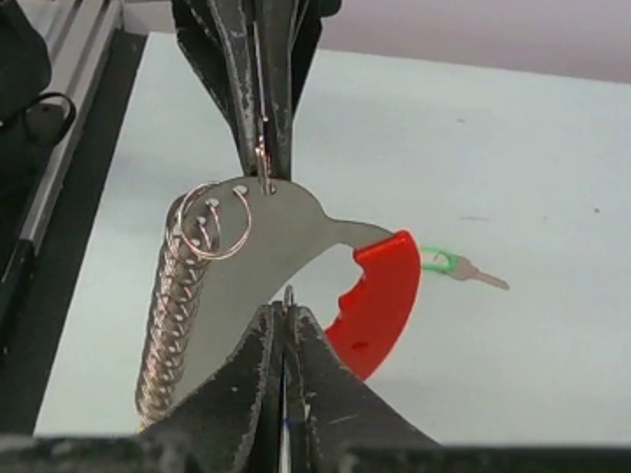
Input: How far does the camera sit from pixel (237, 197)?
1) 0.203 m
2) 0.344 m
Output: 1
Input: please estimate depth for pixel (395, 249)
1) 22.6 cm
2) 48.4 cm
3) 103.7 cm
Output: 1
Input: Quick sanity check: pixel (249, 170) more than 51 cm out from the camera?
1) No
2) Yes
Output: 1
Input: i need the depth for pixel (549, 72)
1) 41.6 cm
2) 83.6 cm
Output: 2
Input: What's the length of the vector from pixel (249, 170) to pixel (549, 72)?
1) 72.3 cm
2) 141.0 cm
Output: 1
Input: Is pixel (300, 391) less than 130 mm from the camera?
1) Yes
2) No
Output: 1
